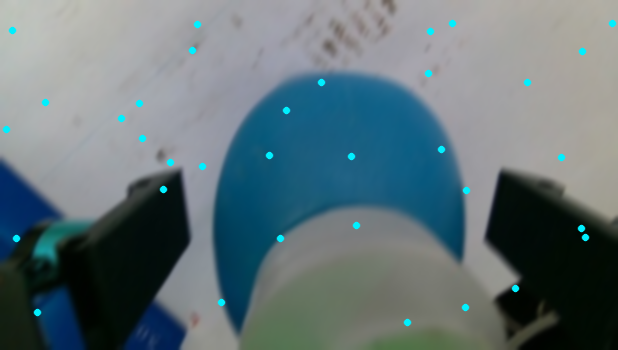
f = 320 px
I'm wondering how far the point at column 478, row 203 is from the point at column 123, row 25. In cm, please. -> About 27.4 cm apart.
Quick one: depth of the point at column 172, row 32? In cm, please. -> 19.9 cm.
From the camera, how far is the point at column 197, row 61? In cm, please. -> I'd estimate 20.4 cm.
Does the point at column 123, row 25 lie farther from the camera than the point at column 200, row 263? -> No.
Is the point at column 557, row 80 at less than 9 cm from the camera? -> No.
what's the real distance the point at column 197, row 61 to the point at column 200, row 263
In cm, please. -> Close to 14.6 cm.
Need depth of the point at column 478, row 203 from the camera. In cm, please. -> 23.8 cm or so.
